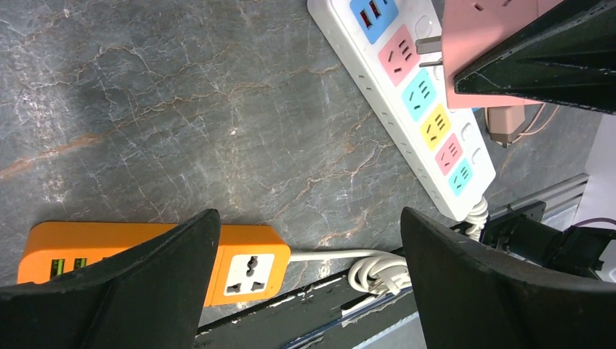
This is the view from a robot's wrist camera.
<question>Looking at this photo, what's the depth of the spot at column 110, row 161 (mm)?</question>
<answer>186 mm</answer>
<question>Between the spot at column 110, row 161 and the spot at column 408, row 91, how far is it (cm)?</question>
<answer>22.0 cm</answer>
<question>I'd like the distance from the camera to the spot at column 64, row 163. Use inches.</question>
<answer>6.9 in</answer>
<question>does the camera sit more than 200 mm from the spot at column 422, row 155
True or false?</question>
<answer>true</answer>
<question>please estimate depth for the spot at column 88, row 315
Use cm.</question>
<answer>6.2 cm</answer>
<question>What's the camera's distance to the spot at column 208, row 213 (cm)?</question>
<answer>13.5 cm</answer>
